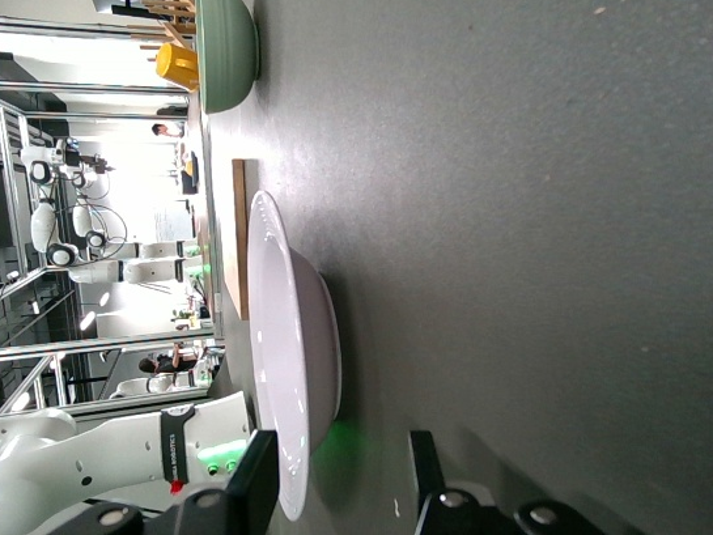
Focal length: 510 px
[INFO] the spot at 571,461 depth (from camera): 12 cm
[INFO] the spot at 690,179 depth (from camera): 9 cm
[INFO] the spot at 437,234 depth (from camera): 18 cm
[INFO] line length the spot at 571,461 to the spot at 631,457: 2 cm
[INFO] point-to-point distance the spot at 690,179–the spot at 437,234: 10 cm
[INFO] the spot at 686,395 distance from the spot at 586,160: 5 cm
